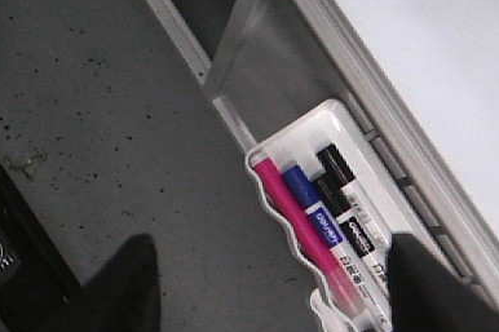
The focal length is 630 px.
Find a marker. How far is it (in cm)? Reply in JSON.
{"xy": [347, 297], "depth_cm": 44.3}
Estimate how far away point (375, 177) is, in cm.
45.3
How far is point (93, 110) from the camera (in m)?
1.09
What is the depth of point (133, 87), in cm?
111.3
